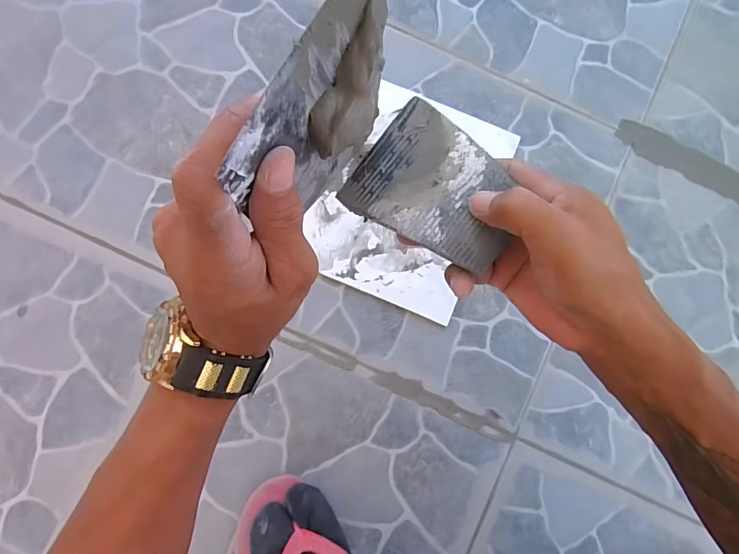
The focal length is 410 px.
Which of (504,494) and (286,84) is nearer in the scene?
(286,84)

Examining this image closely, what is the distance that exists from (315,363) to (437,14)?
0.469 metres

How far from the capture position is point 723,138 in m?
0.509

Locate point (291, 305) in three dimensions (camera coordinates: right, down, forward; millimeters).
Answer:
(-40, 15, 220)

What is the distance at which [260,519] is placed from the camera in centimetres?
44.0

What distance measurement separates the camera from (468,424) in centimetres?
47.6

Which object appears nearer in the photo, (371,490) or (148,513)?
(148,513)

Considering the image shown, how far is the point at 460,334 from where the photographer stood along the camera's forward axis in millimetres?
489

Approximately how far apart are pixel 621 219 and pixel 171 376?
52.8cm

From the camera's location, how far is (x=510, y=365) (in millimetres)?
483

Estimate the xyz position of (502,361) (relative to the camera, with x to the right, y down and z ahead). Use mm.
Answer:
(159, 100, 483)

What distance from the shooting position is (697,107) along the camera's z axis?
514 millimetres

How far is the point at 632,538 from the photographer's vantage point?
1.513ft

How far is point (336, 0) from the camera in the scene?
0.134 meters

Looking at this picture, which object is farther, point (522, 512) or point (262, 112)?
point (522, 512)

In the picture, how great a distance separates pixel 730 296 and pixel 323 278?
0.504 m

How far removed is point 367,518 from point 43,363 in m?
0.404

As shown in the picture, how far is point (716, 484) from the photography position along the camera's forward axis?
0.743ft

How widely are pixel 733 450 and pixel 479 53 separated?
49.7 cm

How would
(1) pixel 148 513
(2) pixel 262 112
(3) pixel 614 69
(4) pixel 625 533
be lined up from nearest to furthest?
(2) pixel 262 112 → (1) pixel 148 513 → (4) pixel 625 533 → (3) pixel 614 69

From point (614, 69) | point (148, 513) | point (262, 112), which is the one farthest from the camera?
point (614, 69)

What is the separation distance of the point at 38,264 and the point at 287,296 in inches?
17.59

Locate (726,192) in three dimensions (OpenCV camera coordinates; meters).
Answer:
(0.463, -0.109, 0.510)
